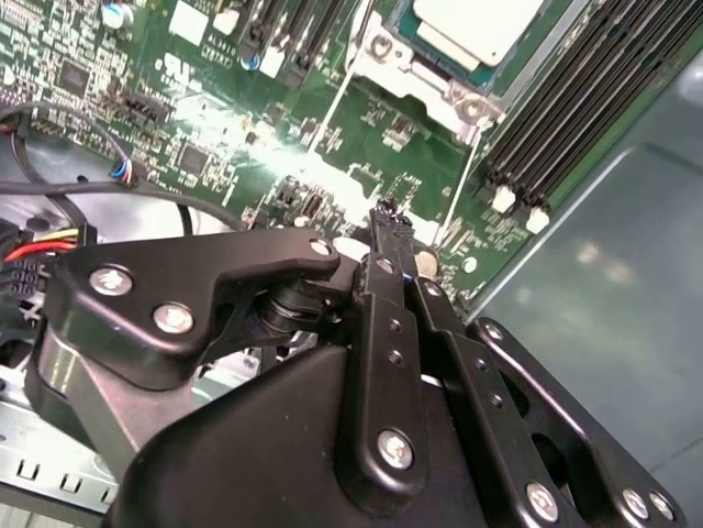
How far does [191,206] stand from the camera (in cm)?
21.0

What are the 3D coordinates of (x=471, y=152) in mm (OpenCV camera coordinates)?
(56, -50, 200)

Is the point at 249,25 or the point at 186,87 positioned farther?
the point at 186,87

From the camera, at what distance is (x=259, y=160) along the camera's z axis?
0.671 feet

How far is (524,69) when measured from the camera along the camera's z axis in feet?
0.595

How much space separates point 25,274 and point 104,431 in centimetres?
10.4

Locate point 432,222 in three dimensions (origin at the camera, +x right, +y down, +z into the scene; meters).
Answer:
(0.041, -0.020, 0.219)

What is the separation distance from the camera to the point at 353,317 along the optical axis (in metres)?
0.101

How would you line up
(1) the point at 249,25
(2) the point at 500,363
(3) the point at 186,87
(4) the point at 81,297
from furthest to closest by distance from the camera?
(3) the point at 186,87
(1) the point at 249,25
(2) the point at 500,363
(4) the point at 81,297

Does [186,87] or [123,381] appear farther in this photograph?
[186,87]

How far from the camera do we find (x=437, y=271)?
0.228 meters

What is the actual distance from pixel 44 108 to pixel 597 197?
9.96 inches

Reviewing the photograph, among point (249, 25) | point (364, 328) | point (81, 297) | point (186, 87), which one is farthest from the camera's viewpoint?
point (186, 87)

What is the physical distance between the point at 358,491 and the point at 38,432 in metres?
0.184

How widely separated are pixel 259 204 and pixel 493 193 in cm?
11.1

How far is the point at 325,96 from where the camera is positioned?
0.189 metres

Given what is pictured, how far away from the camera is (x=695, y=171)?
0.513 feet

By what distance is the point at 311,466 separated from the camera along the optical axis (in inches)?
2.44

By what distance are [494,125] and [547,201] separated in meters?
0.043

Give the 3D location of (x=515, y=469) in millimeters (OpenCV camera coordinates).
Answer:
(27, 34, 71)

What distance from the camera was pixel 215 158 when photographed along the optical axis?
0.205 meters

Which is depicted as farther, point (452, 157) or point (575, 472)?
point (452, 157)

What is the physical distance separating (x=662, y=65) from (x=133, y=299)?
21.8cm
